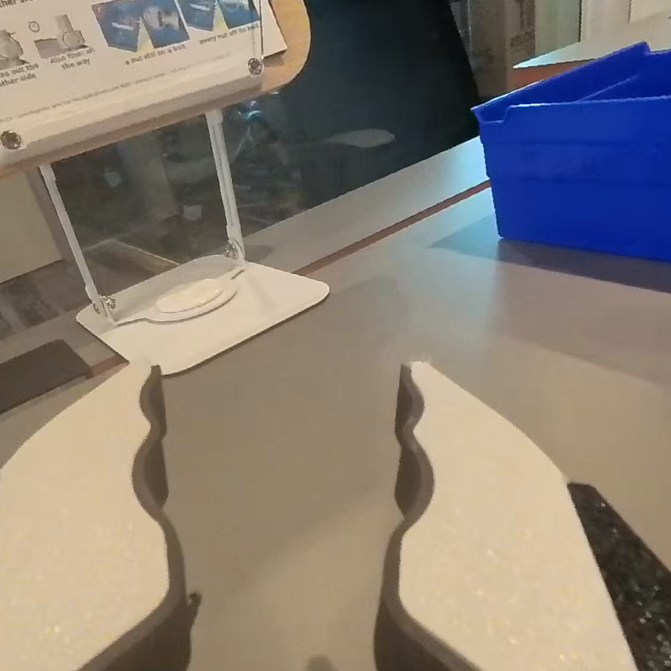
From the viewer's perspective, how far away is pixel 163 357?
1.409 feet

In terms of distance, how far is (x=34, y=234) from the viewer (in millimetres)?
3571

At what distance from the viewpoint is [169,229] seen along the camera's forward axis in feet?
12.038

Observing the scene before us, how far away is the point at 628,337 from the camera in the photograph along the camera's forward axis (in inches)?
13.57

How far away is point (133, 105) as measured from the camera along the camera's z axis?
0.418 m

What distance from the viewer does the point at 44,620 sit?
0.063m

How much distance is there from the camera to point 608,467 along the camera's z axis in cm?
25.5

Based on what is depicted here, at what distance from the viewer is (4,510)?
0.079m

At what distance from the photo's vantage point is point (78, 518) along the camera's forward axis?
7.8 centimetres
